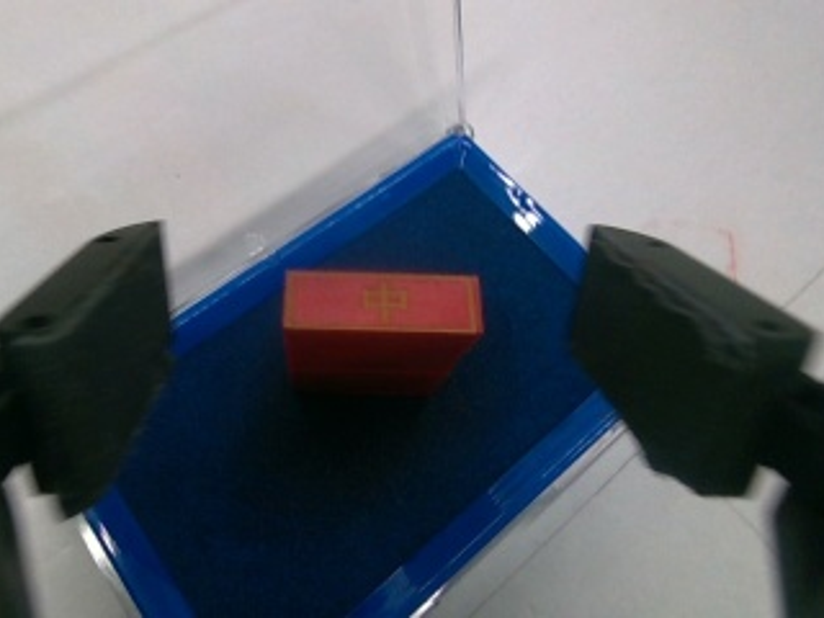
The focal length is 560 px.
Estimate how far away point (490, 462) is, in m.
0.123
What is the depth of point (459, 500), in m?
0.120
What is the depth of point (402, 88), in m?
0.183
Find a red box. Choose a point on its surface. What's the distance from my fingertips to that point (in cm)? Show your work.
Where the fingertips would meet: at (359, 285), depth ~ 10.8 cm
Red box: at (382, 330), depth ~ 9.2 cm
Ahead = object depth - fingertip depth = 9.2 - 10.8 = -1.6 cm
Right of the fingertips ~ 0.3 cm
Down from the fingertips ~ 0.8 cm
Total distance = sqrt(ahead**2 + right**2 + down**2) = sqrt((-1.6)**2 + 0.3**2 + 0.8**2) = 1.8 cm
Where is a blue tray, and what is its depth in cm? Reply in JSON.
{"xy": [547, 451], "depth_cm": 12.4}
